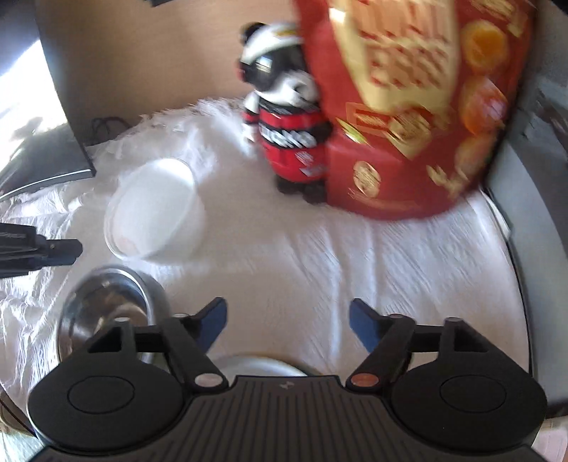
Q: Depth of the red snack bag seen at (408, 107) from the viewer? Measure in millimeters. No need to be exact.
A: 198
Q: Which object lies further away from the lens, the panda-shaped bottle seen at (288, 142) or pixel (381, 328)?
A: panda-shaped bottle seen at (288, 142)
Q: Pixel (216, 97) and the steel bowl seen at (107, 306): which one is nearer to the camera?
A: steel bowl seen at (107, 306)
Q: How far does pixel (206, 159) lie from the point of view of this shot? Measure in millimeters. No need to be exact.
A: 386
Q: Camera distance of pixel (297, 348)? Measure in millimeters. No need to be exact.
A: 266
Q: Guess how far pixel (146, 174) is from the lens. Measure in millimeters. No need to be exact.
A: 332
